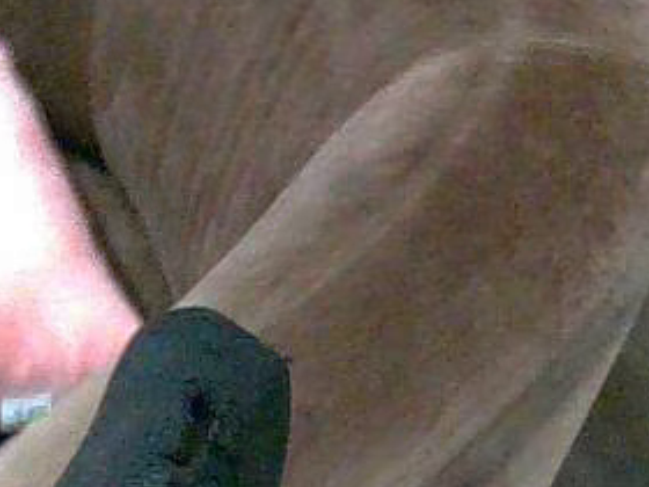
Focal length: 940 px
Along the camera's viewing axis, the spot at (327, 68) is 0.488 m out.
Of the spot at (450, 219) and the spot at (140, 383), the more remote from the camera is the spot at (450, 219).
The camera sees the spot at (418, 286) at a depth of 0.307 m.
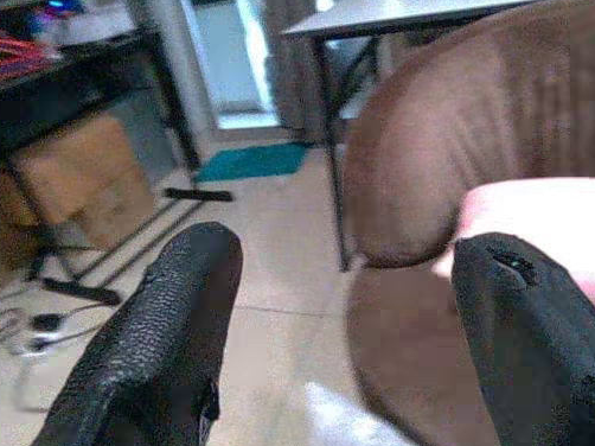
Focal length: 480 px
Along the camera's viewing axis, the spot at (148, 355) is 0.063 m out.
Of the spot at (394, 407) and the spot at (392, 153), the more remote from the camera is the spot at (392, 153).
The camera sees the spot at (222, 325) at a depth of 0.089 m.
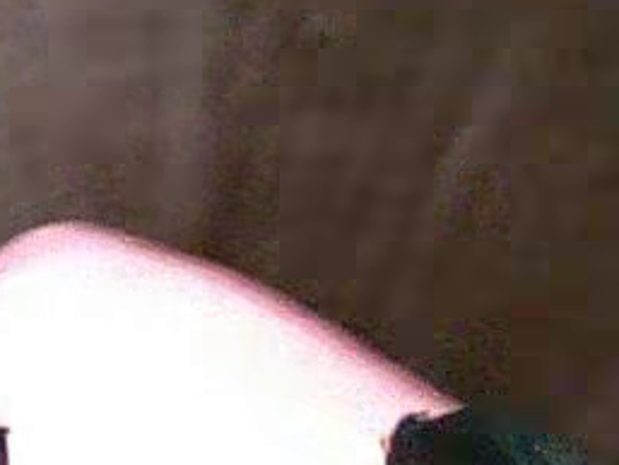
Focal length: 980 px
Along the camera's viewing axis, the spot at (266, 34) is 0.685 m out.
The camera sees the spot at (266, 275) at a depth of 0.711 m.
